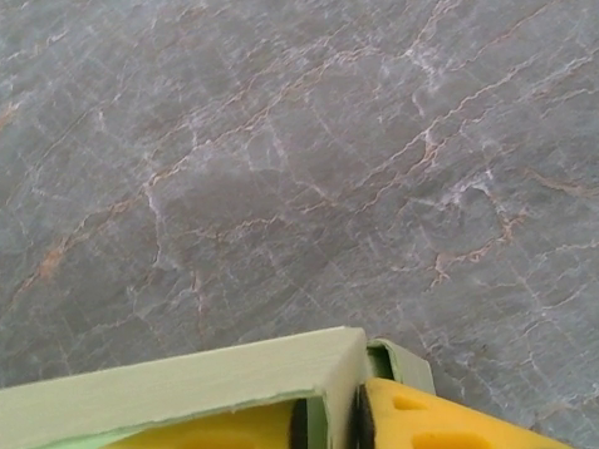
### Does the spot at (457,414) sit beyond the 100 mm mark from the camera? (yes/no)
No

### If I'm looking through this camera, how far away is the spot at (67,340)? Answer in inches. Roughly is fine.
~9 in

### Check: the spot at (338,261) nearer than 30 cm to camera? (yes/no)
Yes

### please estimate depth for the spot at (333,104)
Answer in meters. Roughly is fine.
~0.23 m

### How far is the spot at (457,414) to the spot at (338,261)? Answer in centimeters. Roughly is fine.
~14 cm

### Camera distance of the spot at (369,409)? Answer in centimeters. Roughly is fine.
~8 cm

